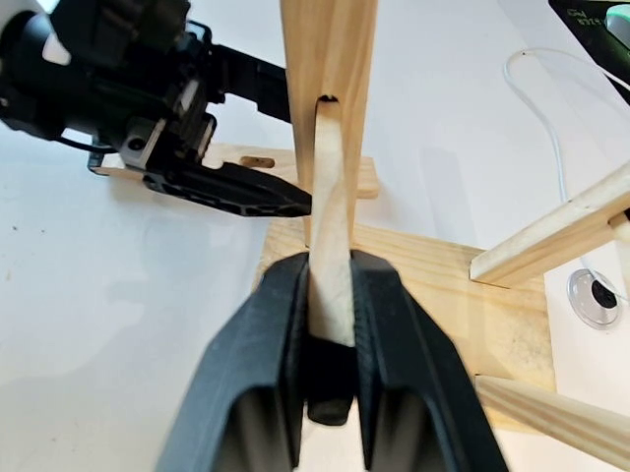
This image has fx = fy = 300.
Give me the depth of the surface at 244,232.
Around 10.1 inches.

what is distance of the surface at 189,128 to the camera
That's 5.9 inches.

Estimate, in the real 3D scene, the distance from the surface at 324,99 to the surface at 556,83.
The distance is about 17.7 inches.

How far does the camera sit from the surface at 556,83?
The depth is 15.7 inches.

